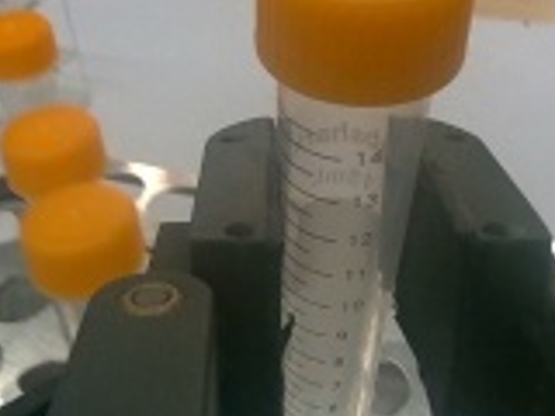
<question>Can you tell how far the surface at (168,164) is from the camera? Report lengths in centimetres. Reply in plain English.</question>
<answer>About 36.3 centimeters from the camera.</answer>
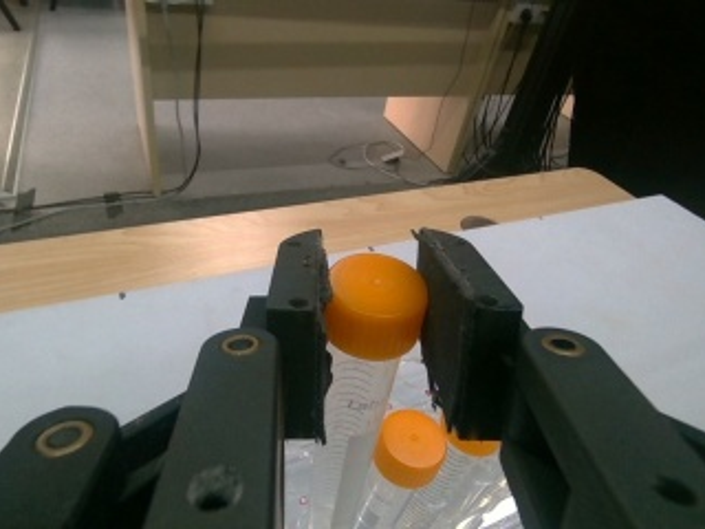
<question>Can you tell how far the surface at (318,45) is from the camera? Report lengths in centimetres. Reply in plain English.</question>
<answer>About 143.4 centimeters from the camera.</answer>
